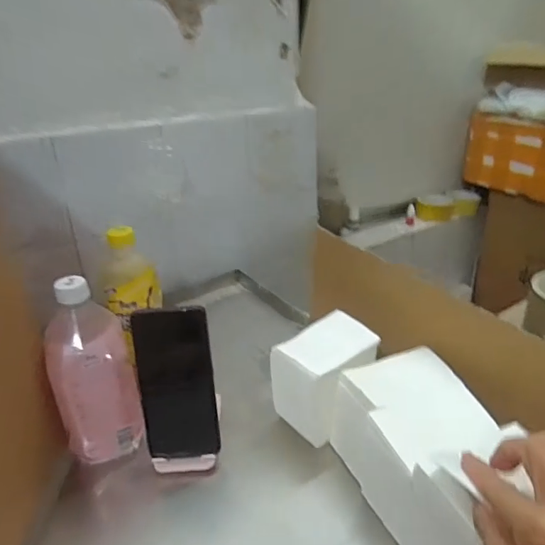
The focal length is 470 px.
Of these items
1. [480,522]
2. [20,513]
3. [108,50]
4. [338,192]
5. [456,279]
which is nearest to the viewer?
[480,522]

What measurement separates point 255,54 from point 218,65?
69 millimetres

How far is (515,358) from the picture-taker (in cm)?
42.8

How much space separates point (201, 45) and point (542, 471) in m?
0.676

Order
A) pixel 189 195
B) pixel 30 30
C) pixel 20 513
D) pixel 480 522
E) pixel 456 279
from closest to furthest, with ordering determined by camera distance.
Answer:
pixel 480 522
pixel 20 513
pixel 30 30
pixel 189 195
pixel 456 279

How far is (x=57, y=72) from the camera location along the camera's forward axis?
571mm

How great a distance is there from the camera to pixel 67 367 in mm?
451

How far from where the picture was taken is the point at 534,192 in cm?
108.2

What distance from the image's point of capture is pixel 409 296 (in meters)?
0.505

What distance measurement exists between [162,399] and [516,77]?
1002mm

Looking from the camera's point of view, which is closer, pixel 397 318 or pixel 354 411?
pixel 354 411

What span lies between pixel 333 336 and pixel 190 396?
0.544 feet

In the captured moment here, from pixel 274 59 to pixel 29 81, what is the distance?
388 mm

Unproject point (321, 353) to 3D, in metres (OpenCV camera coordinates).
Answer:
(0.052, 0.085, 0.490)

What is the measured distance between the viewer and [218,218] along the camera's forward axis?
0.805 m

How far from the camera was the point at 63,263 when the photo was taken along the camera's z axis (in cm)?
68.2

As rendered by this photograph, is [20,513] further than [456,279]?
No

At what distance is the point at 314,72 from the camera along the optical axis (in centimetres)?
104.5

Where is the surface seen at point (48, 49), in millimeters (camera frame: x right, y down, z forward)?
(-264, -264, 554)

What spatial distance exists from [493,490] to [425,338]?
0.715 ft

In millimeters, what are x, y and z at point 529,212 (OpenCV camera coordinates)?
(610, -142, 1112)

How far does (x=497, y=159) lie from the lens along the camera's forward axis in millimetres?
1122

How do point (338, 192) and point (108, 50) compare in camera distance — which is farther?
point (338, 192)
